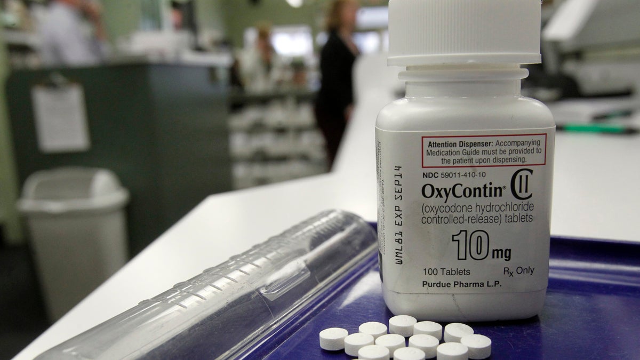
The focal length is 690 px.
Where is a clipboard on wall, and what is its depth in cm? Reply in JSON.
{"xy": [60, 116], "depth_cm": 274.8}
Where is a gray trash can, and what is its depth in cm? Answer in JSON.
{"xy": [74, 231], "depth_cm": 250.8}
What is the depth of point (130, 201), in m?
2.814
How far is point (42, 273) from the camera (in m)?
2.545
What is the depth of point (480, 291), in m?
0.592
